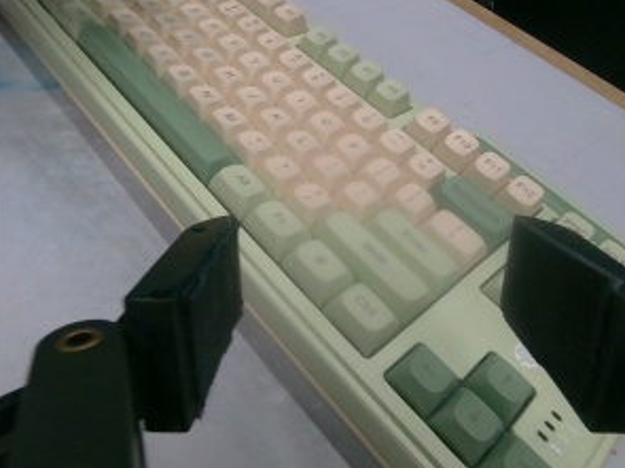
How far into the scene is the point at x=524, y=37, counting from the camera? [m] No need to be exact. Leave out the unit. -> 0.49
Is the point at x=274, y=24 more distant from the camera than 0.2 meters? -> yep
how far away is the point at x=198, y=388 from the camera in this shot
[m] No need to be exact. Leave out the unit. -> 0.08
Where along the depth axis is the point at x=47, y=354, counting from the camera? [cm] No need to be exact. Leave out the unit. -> 7
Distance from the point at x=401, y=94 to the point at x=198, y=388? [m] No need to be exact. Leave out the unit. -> 0.20
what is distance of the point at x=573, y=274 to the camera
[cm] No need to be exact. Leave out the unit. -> 8
